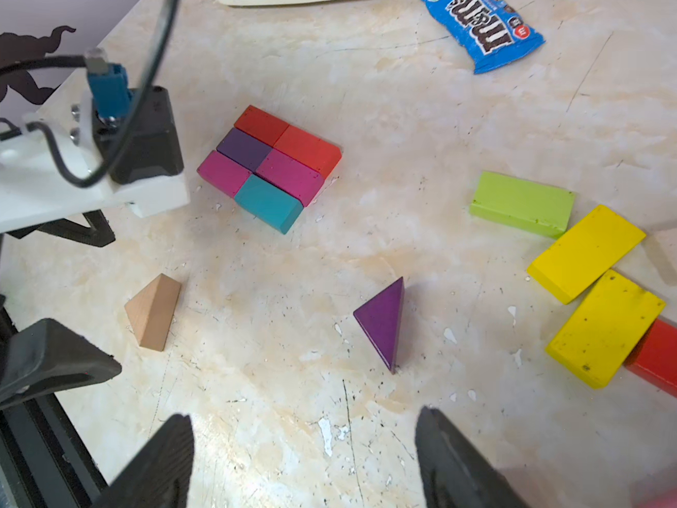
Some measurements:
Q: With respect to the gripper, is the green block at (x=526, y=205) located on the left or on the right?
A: Right.
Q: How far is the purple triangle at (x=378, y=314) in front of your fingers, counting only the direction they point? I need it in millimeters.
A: Approx. 122mm.
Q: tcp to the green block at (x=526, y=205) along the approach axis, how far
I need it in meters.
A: About 0.166m.
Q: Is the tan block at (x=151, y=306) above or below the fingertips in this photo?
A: In the photo, the tan block at (x=151, y=306) is above the fingertips.
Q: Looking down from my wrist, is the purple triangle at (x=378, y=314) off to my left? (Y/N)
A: N
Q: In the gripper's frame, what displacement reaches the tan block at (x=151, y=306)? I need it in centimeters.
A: Using the gripper's own axes, the move from the fingertips to the tan block at (x=151, y=306) is 12.8cm to the left, 9.2cm down and 17.0cm forward.
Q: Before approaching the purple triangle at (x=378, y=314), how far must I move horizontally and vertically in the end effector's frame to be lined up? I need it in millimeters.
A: The gripper should go 49mm to the right and 60mm down.
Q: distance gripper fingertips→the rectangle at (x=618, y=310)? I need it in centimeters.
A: My estimate: 21.5cm.
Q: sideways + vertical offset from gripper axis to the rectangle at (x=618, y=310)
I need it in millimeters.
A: Aligning the claw with the rectangle at (x=618, y=310) in gripper coordinates takes 185mm to the right and 41mm down.
